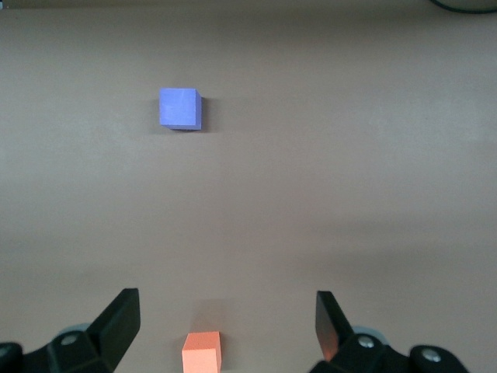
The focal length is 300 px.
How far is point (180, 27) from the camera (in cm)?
53.8
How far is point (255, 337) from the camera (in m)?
0.583
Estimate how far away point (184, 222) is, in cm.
56.4
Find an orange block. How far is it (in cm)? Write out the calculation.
Position in the image: (200, 353)
Endpoints: (182, 352), (220, 352)
Span in the image = 220 - 182 = 38 px
Real span ~ 6.7 cm
Depth = focal length * real span / span in the image = 300 * 6.7 / 38 = 52.9 cm
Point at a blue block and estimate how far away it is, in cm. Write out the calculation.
Position in the image: (180, 104)
Endpoints: (180, 88), (180, 129)
Span in the image = 129 - 88 = 41 px
Real span ~ 6.6 cm
Depth = focal length * real span / span in the image = 300 * 6.6 / 41 = 48.3 cm
